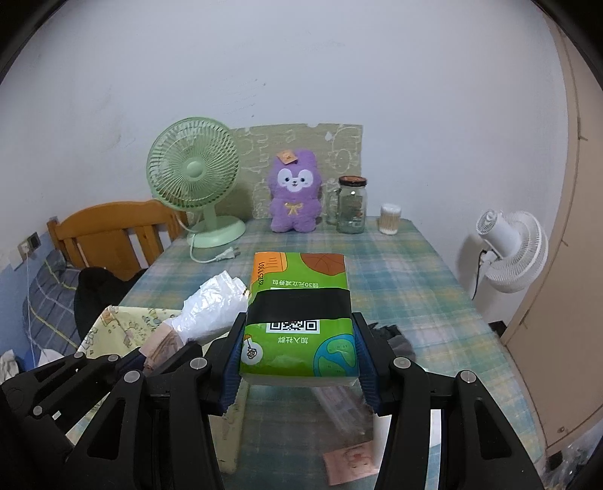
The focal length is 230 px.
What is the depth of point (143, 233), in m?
0.708
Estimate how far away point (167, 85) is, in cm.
46.6
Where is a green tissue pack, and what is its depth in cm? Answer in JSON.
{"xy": [315, 351], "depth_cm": 9.1}
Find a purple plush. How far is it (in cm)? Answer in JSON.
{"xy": [294, 184], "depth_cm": 56.6}
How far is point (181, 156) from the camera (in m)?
0.405
